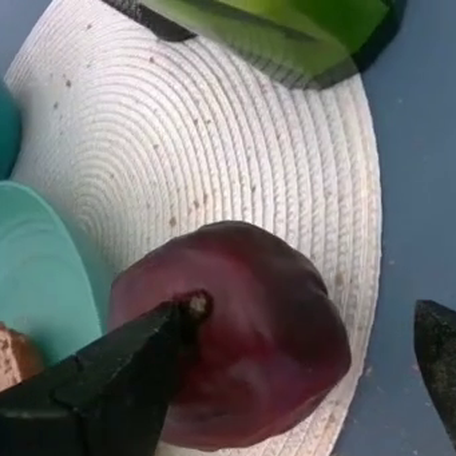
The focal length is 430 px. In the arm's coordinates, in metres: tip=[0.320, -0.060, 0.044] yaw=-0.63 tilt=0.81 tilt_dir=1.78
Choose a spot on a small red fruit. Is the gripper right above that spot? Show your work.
Small red fruit: at (240, 333)
Spot straight below the gripper: (295, 317)
Error right in the image ≈ -0.003 m
Error up in the image ≈ -0.004 m
Image right, in the arm's axes = (cos(yaw), sin(yaw)) = (cos(-0.63), sin(-0.63)) = (0.808, -0.589)
Image up, in the arm's axes = (-sin(yaw), cos(yaw)) = (0.589, 0.808)
Move = error right × image right + error up × image up = -0.003 × (0.808, -0.589) + (-0.004) × (0.589, 0.808) = (-0.005, -0.001) m
Goal = tip + move = (0.320, -0.060) + (-0.005, -0.001) = (0.315, -0.061) m
Length of the move = √((-0.005)² + (-0.001)²) = 0.005 m
Lined up (within 0.02 m)? 0.005 < 0.02, so yes
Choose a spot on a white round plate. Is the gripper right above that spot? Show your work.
White round plate: at (211, 159)
Spot straight below the gripper: (295, 317)
Error right in the image ≈ -0.074 m
Error up in the image ≈ 0.070 m
Image right, in the arm's axes = (cos(yaw), sin(yaw)) = (cos(-0.63), sin(-0.63)) = (0.808, -0.589)
Image up, in the arm's axes = (-sin(yaw), cos(yaw)) = (0.589, 0.808)
Move = error right × image right + error up × image up = -0.074 × (0.808, -0.589) + 0.070 × (0.589, 0.808) = (-0.019, 0.100) m
Goal = tip + move = (0.320, -0.060) + (-0.019, 0.100) = (0.301, 0.040) m
Length of the move = √((-0.019)² + 0.100²) = 0.102 m
Lined up (within 0.02 m)? 0.102 ≥ 0.02, so no
